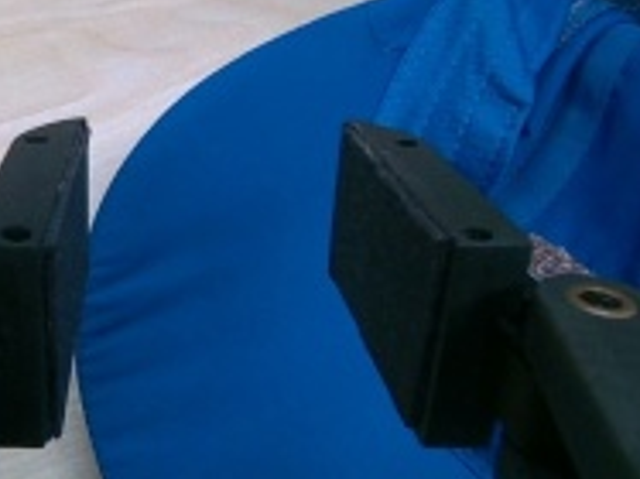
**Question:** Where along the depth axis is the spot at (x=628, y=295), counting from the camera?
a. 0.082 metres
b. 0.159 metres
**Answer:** a

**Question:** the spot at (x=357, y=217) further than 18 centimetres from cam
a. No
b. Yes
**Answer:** a

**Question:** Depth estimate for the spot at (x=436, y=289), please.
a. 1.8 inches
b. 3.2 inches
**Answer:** b

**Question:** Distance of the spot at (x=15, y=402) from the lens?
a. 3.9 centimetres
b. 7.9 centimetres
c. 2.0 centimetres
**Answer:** b

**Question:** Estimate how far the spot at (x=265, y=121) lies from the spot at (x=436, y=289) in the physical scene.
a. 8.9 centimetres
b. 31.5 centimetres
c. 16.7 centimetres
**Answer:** a

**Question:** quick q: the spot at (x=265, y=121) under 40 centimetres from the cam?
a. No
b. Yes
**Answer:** b

